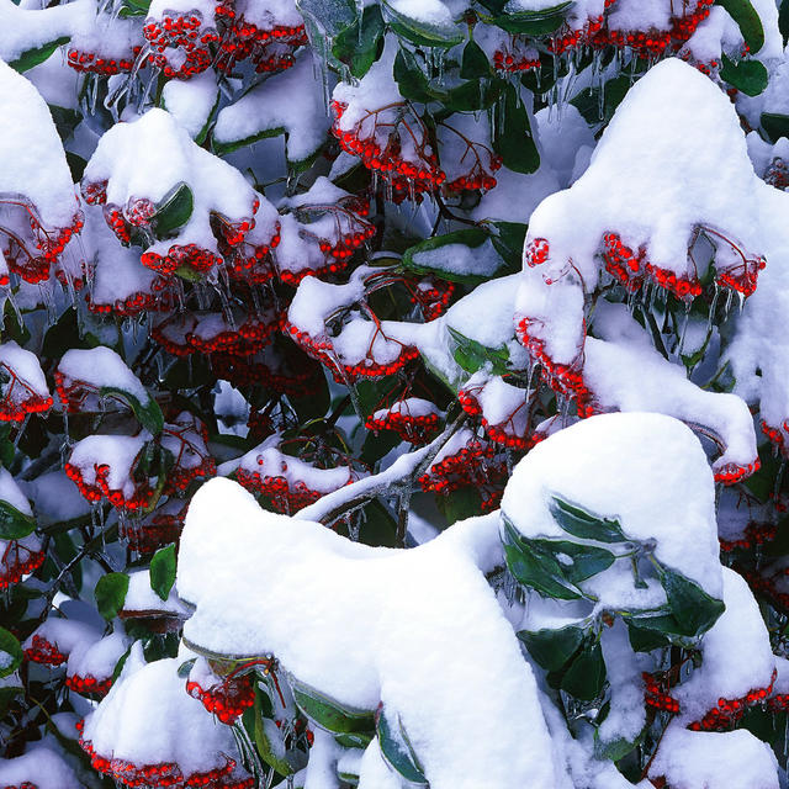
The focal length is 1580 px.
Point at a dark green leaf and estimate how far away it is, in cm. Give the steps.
Pixel: (514, 133)
Edges: (507, 85), (523, 171)
Span in the image = sqrt((523 - 507)^2 + (171 - 85)^2) = 87 px
Real span ≈ 6.7 cm
Distance from the camera = focal length * real span / span in the image = 1580 * 6.7 / 87 = 121.7 cm
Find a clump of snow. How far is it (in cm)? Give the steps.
Pixel: (625, 490)
Edges: (524, 457), (714, 517)
Span in the image = sqrt((714 - 524)^2 + (517 - 457)^2) = 199 px
Real span ≈ 11.0 cm
Distance from the camera = focal length * real span / span in the image = 1580 * 11.0 / 199 = 87.3 cm
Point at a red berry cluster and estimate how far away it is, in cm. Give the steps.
Pixel: (348, 369)
Edges: (285, 329), (401, 369)
Span in the image = sqrt((401 - 285)^2 + (369 - 329)^2) = 123 px
Real span ≈ 9.1 cm
Distance from the camera = focal length * real span / span in the image = 1580 * 9.1 / 123 = 116.9 cm
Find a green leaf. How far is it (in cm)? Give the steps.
Pixel: (450, 260)
Edges: (403, 255), (519, 265)
Span in the image = sqrt((519 - 403)^2 + (265 - 255)^2) = 116 px
Real span ≈ 8.7 cm
Distance from the camera = focal length * real span / span in the image = 1580 * 8.7 / 116 = 118.5 cm
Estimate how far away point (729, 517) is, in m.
1.208
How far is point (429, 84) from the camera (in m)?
1.114
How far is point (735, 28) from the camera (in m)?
1.221
